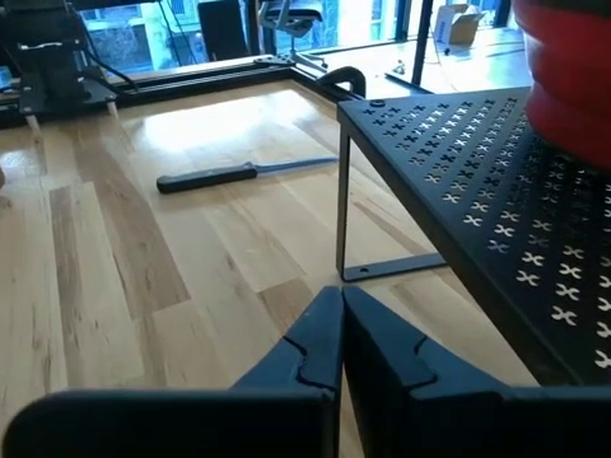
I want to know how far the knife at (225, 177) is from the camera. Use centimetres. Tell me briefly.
The knife at (225, 177) sits about 45.0 centimetres away.
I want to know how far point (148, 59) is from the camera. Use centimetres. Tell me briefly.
Point (148, 59) sits about 324.6 centimetres away.
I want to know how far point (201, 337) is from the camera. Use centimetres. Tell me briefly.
Point (201, 337) sits about 28.2 centimetres away.
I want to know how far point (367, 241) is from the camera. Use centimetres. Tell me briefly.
Point (367, 241) sits about 36.8 centimetres away.
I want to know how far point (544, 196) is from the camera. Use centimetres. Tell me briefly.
Point (544, 196) sits about 16.8 centimetres away.
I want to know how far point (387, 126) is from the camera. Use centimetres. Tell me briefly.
Point (387, 126) sits about 22.8 centimetres away.
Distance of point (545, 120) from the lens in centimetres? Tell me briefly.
It's about 18.5 centimetres away.
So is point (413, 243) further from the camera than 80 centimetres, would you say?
No.
